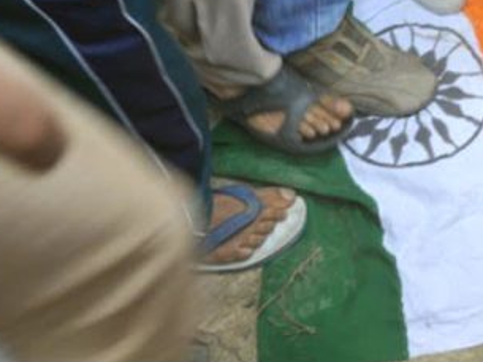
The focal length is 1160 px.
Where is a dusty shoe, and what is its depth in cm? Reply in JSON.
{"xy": [366, 71], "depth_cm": 165.8}
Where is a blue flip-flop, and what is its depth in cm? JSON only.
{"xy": [244, 222], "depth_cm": 153.8}
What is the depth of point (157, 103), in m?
1.309
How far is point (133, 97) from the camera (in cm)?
128.8
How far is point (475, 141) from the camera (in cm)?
166.3
